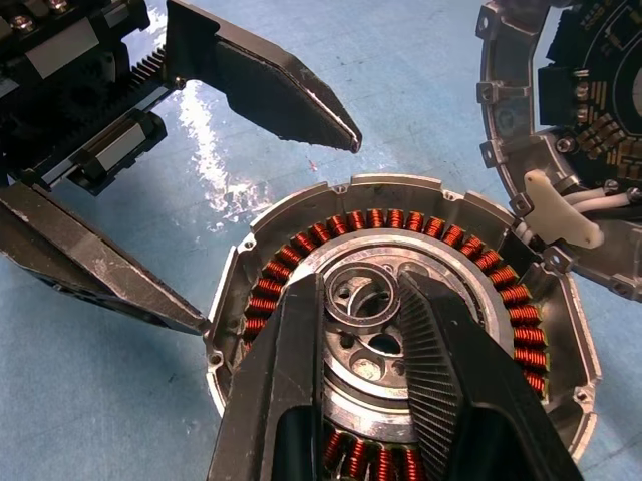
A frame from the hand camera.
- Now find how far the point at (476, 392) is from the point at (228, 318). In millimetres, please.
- approx. 67 millimetres
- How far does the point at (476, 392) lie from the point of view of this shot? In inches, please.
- approx. 2.4 inches
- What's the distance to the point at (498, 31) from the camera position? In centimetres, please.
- approx. 9.5 centimetres
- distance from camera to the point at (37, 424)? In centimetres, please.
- approx. 12.0 centimetres
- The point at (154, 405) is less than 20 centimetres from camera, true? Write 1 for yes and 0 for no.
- 1
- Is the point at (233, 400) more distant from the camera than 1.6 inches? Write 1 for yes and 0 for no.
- 1
